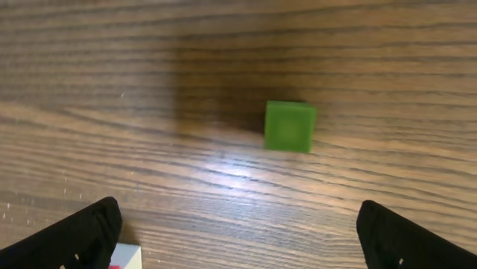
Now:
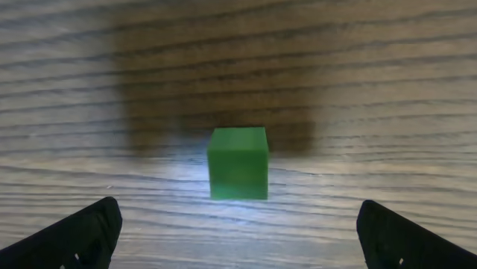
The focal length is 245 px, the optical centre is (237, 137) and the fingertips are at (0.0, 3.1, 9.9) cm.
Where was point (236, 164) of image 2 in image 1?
[288, 121]
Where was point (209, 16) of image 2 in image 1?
[275, 13]
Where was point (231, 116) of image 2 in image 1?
[281, 91]
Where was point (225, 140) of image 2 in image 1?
[279, 105]
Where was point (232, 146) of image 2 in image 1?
[287, 106]
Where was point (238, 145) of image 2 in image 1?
[292, 106]
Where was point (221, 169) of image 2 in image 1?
[276, 124]
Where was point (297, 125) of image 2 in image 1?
[331, 103]
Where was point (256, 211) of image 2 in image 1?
[291, 178]
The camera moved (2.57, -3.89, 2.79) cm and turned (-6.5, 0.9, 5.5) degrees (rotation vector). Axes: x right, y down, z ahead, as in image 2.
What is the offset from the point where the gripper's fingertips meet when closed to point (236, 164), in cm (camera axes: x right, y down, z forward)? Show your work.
In image 1: (288, 121)
Lens distortion: small
Without the rotation = (288, 121) rotated by (6.5, -0.9, -5.5) degrees = (282, 88)
Shift in y = 88 - 164 = -76 px
Pixels from centre = 88 - 137 = -49 px
Depth = (focal length · move down - pixels from centre · move ahead) / shift = (245 · (-3.89) - (-49) · 2.79) / (-76) = (-953.05 - (-136.71)) / (-76) = -816.34 / (-76) = 10.7 cm
Right of the camera = (x - centre x) · depth / focal length = (236 - 237) · 10.7 / 245 = 0.0 cm
Down from the camera = (y - centre y) · depth / focal length = (164 - 137) · 10.7 / 245 = 1.2 cm
From the fingertips = (right, down, depth) - fingertips = (0.0, 1.2, 10.7) - (0.0, 3.1, 9.9) = (0.0, -1.9, 0.8) cm
Between the fingers? no
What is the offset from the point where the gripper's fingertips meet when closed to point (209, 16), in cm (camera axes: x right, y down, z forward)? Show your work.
In image 1: (275, 13)
Lens distortion: small
Without the rotation = (275, 13) rotated by (6.5, -0.9, -5.5) degrees = (259, -27)
Shift in x = 259 - 209 = 50 px
Pixels from centre = 259 - 237 = 22 px
Depth = (focal length · move right - pixels from centre · move ahead) / shift = (245 · 2.57 - 22 · 2.79) / 50 = (629.65 - 61.38) / 50 = 568.27 / 50 = 11.4 cm
Right of the camera = (x - centre x) · depth / focal length = (209 - 237) · 11.4 / 245 = -1.3 cm
Down from the camera = (y - centre y) · depth / focal length = (16 - 137) · 11.4 / 245 = -5.6 cm
From the fingertips = (right, down, depth) - fingertips = (-1.3, -5.6, 11.4) - (0.0, 3.1, 9.9) = (-1.3, -8.7, 1.5) cm
Between the fingers? no
